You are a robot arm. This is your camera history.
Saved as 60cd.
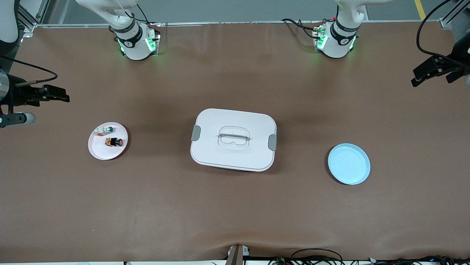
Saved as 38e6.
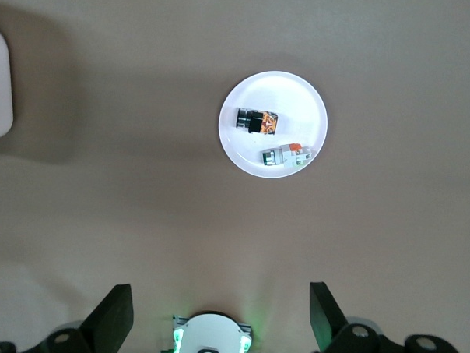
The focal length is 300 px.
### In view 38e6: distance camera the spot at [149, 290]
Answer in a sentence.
The spot at [149, 290] is at a depth of 0.693 meters.

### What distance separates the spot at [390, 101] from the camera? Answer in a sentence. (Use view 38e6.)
Relative to the camera, the spot at [390, 101] sits at a depth of 0.502 meters.

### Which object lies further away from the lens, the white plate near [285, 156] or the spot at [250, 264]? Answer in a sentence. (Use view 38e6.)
For the white plate near [285, 156] versus the spot at [250, 264], the deeper object is the spot at [250, 264].

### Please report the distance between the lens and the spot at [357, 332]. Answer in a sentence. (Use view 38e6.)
The estimated depth of the spot at [357, 332] from the camera is 0.101 meters.

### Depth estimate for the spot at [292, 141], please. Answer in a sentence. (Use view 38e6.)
Relative to the camera, the spot at [292, 141] sits at a depth of 0.534 meters.

